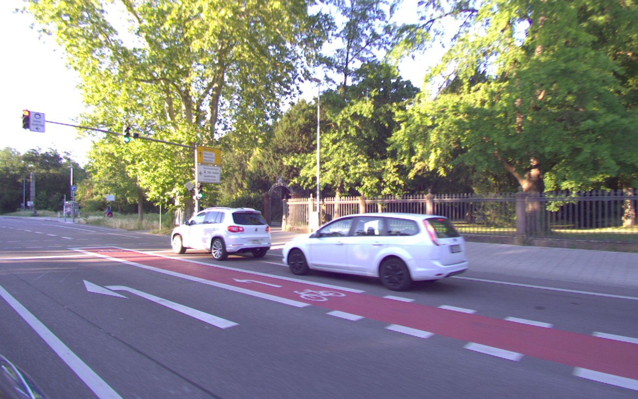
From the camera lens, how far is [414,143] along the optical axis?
1611cm

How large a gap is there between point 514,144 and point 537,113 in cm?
322

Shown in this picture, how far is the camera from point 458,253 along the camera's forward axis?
6.97 meters

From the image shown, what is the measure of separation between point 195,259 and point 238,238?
1961 mm

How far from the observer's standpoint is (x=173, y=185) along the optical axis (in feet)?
75.3

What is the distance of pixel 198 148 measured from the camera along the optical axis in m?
21.8

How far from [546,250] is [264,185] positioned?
1359 inches

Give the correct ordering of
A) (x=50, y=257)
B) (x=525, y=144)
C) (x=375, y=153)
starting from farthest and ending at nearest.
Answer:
(x=375, y=153) → (x=525, y=144) → (x=50, y=257)

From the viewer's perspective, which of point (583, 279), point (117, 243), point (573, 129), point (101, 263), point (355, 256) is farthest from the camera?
point (117, 243)

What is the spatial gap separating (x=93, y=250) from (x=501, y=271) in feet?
47.3

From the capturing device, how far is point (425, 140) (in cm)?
1631

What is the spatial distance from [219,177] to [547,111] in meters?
17.6

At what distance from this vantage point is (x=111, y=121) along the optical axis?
32.8m

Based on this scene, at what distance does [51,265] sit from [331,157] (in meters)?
15.3

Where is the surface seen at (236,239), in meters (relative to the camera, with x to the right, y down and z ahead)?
(-2.50, 1.17, 10.98)

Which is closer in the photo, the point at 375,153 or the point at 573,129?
the point at 573,129

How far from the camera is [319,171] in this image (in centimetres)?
2076

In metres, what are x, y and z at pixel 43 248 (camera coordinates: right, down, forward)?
(-11.25, 1.95, 14.62)

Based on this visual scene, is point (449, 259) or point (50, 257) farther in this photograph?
point (50, 257)

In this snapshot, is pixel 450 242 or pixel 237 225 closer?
pixel 450 242

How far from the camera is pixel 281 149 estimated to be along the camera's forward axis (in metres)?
51.1

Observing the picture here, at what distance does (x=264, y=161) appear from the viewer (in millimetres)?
45318

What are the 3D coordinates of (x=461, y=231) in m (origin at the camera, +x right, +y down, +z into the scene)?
(2.95, 0.65, 7.59)
